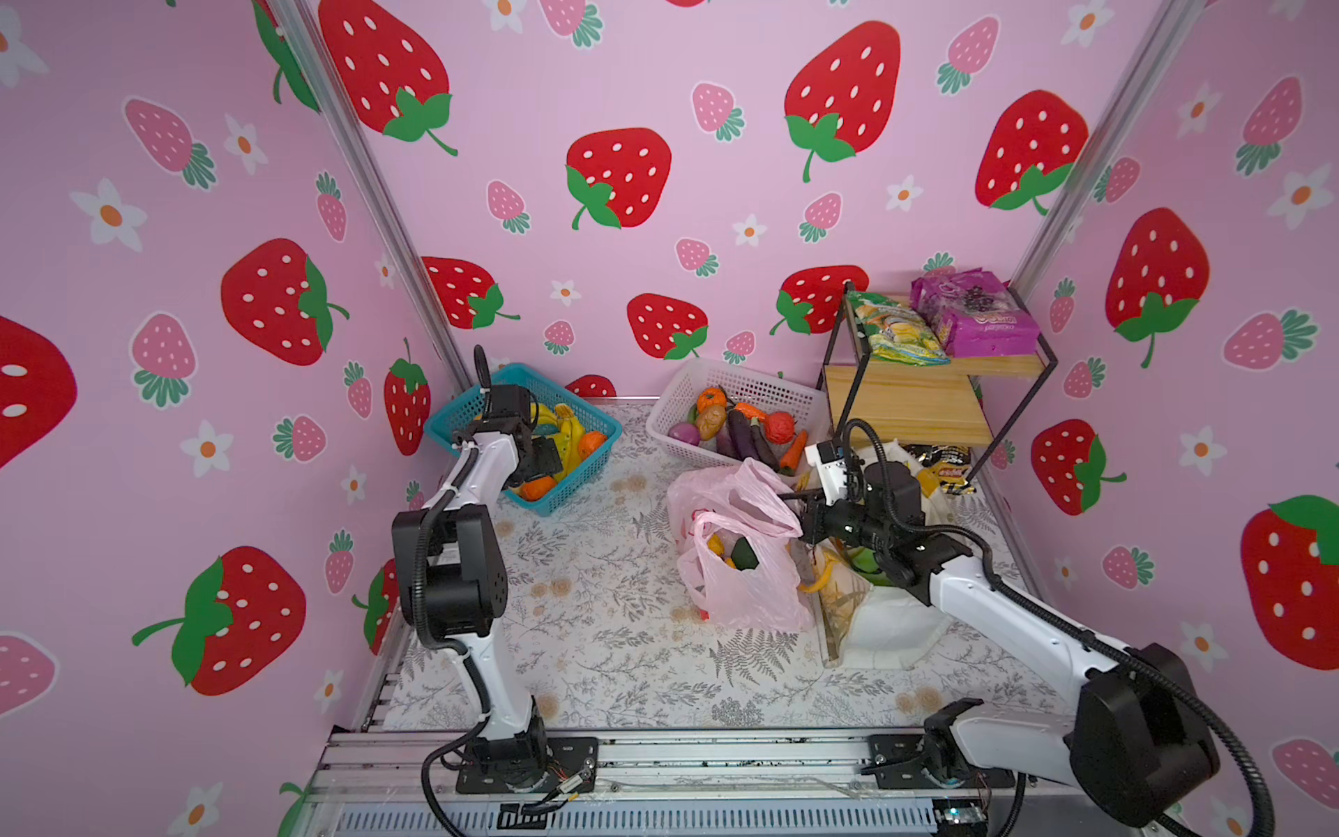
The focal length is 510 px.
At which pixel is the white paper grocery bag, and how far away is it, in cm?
(893, 628), 76.2 cm
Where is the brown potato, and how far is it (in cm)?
(711, 418), 111.6 cm
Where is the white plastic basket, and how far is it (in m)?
(681, 384), 1.172 m
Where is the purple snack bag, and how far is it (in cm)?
(975, 313), 79.6 cm
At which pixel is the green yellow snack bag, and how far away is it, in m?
(895, 336), 0.798 m
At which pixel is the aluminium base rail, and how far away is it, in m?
(370, 784), 0.747 m
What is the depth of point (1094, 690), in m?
0.419
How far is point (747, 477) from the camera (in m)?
0.747
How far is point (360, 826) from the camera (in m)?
0.710
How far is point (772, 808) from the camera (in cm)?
72.1
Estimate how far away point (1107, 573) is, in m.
0.830
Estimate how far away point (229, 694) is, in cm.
60.6
